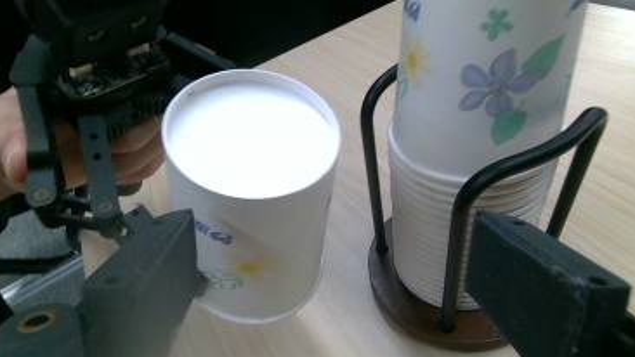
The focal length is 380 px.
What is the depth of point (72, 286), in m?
1.181
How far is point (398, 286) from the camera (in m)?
0.231
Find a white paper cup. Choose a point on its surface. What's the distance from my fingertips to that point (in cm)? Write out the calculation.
Where the fingertips would meet: pixel (327, 229), depth ≈ 11.2 cm
White paper cup: pixel (250, 125), depth ≈ 11.6 cm
Forward = object depth − fingertip depth = 11.6 − 11.2 = 0.4 cm
Right of the fingertips ≈ -2.3 cm
Down from the fingertips ≈ -3.2 cm
Straight-line distance = √(forward² + right² + down²) = √(0.4² + (-2.3)² + (-3.2)²) = 4.0 cm
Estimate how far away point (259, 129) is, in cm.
11.6
